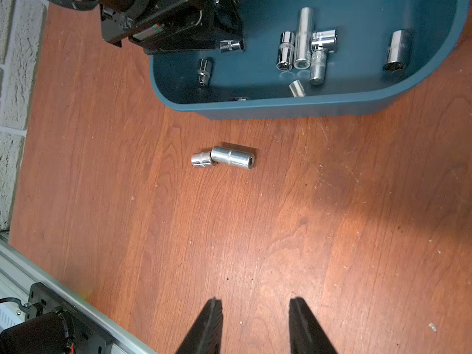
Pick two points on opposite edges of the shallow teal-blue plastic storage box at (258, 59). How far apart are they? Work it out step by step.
Real size ≈ 23.8 cm
Edges: (150, 59), (443, 59)
Apparent size = 443 - 150 = 293 px
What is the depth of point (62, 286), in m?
0.362
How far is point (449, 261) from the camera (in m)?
0.173
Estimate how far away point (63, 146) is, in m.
0.372
